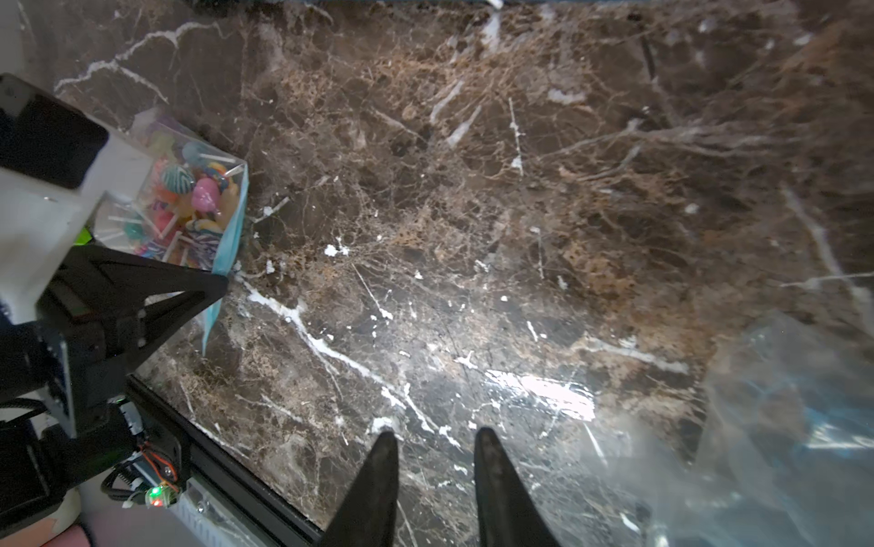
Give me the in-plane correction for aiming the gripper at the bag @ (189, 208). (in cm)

left 19.2 centimetres and up 2.3 centimetres

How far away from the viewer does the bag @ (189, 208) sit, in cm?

23.6 centimetres

